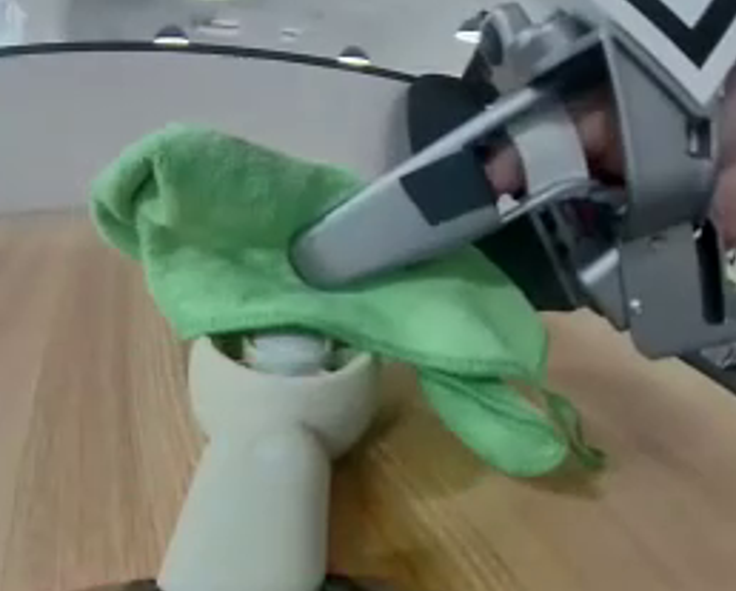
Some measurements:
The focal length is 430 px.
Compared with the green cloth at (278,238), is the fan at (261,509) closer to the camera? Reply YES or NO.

YES

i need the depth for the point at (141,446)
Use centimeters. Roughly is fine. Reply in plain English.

The distance between the lens and the point at (141,446) is 14 cm.

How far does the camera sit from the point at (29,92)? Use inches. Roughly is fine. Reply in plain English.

Along the camera's viewing axis, the point at (29,92) is 19 in out.

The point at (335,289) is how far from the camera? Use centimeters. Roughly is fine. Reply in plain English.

The camera is separated from the point at (335,289) by 16 cm.

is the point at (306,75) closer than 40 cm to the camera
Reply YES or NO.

NO

